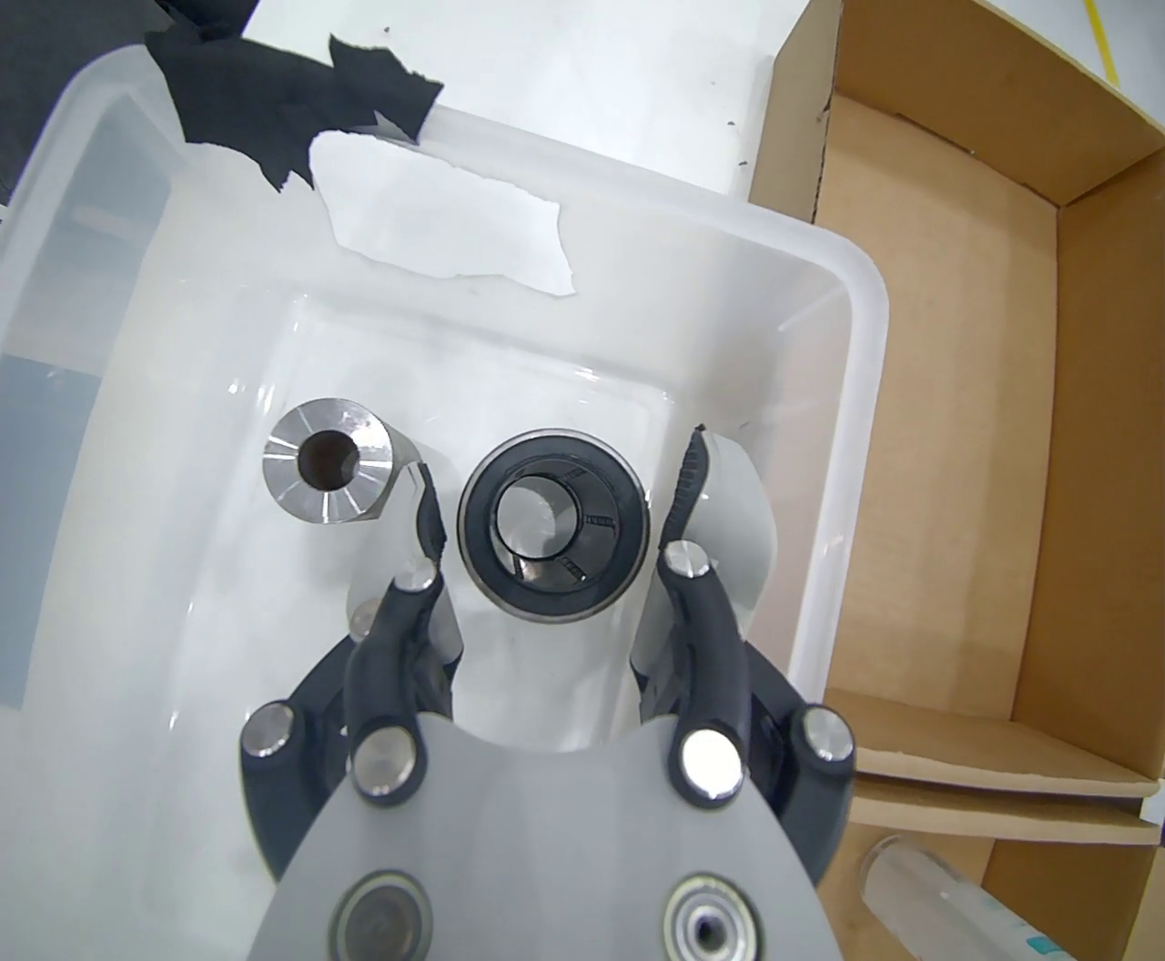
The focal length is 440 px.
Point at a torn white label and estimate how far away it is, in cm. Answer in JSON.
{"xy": [435, 218], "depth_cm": 12.2}
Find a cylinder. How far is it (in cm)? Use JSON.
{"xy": [363, 482], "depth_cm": 12.9}
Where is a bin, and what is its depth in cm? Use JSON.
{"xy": [849, 300], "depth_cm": 10.2}
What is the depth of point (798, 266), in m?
0.105
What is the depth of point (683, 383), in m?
0.187
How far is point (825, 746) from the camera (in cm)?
6.7
